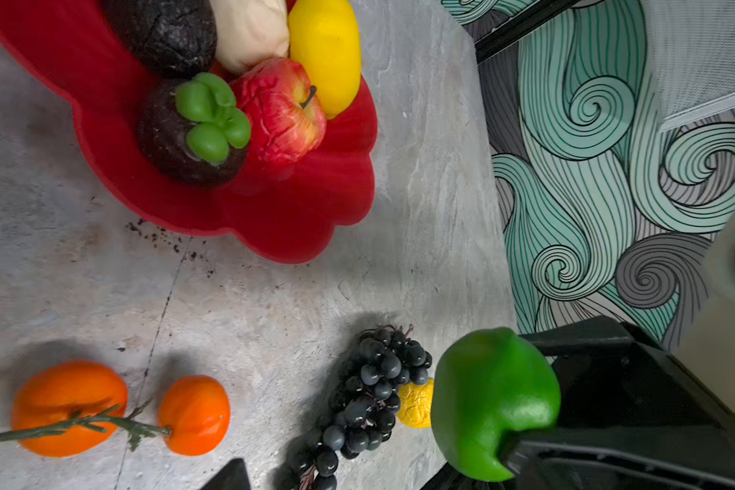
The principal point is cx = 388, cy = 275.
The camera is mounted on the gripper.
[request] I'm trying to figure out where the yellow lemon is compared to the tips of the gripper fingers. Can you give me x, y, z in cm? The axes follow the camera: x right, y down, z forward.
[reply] (-4.3, -22.2, 15.1)
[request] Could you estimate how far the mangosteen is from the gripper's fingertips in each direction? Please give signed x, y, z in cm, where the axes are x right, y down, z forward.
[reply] (-10.9, -13.1, 8.9)
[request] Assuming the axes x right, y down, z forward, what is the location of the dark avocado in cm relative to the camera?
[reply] (-12.7, -14.1, 18.7)
